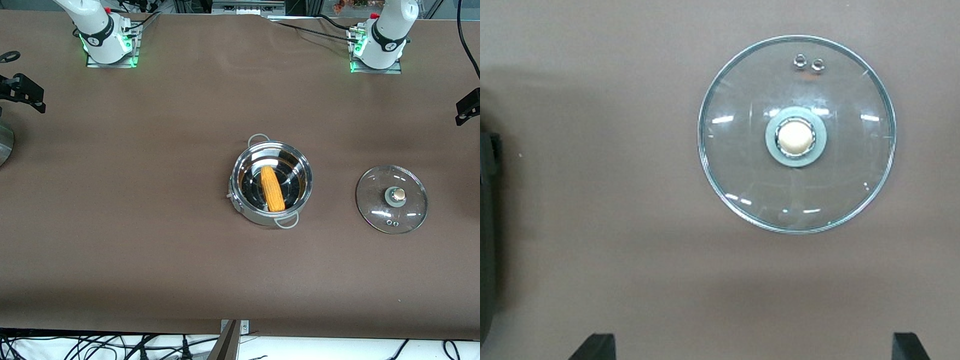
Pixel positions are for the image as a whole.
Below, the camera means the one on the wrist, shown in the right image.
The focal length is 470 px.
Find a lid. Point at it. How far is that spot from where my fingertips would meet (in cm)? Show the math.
Where the fingertips would meet: pixel (755, 344), depth ~ 16.4 cm
Lid: pixel (797, 136), depth ~ 52.6 cm
Forward = object depth - fingertip depth = 52.6 - 16.4 = 36.2 cm
Right of the fingertips ~ 2.4 cm
Down from the fingertips ~ -9.7 cm
Total distance = sqrt(forward**2 + right**2 + down**2) = sqrt(36.2**2 + 2.4**2 + (-9.7)**2) = 37.6 cm
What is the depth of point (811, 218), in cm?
58.1
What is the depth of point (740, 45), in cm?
56.2
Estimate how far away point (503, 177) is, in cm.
58.8
